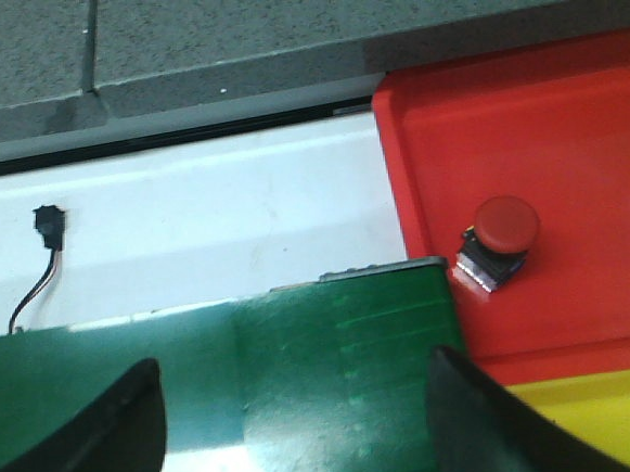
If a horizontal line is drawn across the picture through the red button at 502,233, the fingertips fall below it.
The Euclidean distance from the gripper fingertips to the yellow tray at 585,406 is 302 mm.
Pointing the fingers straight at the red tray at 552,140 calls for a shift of 203 mm right and 1 mm up.
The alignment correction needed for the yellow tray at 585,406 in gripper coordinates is 185 mm right and 145 mm down.
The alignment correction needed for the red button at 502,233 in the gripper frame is 124 mm right and 34 mm down.
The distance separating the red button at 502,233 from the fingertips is 243 mm.
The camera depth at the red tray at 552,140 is 425 mm.
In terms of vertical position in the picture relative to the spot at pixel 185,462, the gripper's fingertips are further up.
